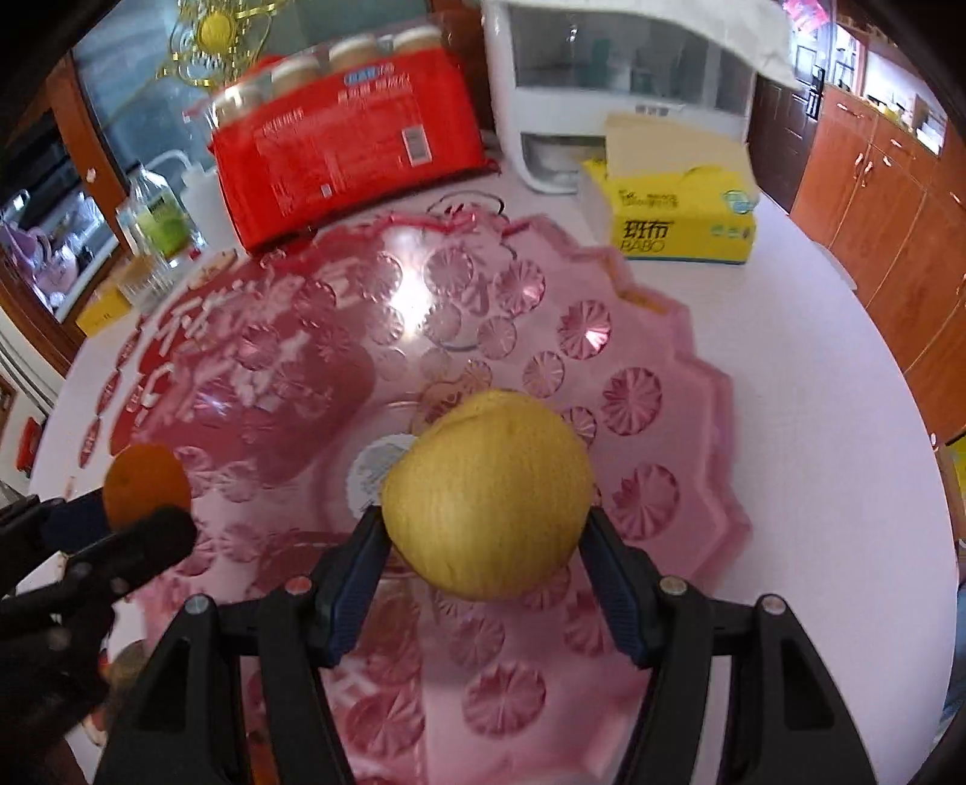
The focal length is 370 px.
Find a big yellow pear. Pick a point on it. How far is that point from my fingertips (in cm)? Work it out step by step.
Where the fingertips would meet: pixel (487, 517), depth ≈ 12.9 cm
Big yellow pear: pixel (488, 500), depth ≈ 8.9 cm
Ahead = object depth − fingertip depth = 8.9 − 12.9 = -4.0 cm
Right of the fingertips ≈ 0.0 cm
Down from the fingertips ≈ -1.6 cm
Distance = √(ahead² + right² + down²) = √((-4.0)² + 0.0² + (-1.6)²) = 4.3 cm
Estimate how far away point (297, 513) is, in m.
0.178
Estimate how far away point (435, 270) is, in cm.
20.0
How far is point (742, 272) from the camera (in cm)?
24.1
